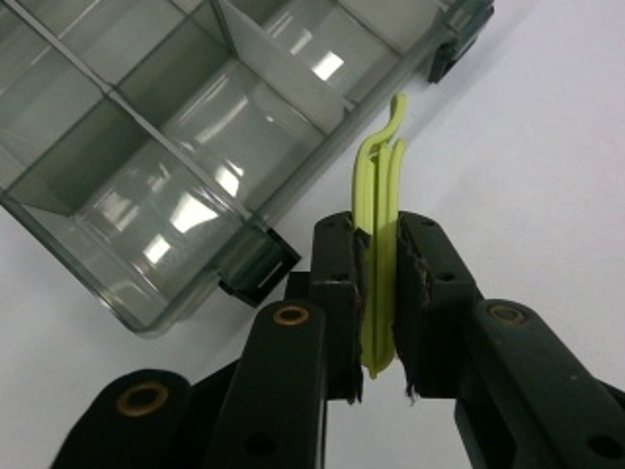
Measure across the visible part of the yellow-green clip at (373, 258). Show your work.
Physical span ≈ 5.1 cm
Edge pixels: (368, 368), (381, 129)
Apparent span = √((381 - 368)² + (368 - 129)²) = 239 px
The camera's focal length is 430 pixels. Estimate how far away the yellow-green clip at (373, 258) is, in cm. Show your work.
Depth = focal length × physical span / apparent span = 430 × 5.1 / 239 = 9.2 cm
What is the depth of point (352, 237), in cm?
8.7
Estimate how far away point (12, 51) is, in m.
0.174
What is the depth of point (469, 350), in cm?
7.1
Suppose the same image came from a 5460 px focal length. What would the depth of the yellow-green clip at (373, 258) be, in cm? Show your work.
Depth = focal length × physical span / apparent span = 5460 × 5.1 / 239 = 116.5 cm
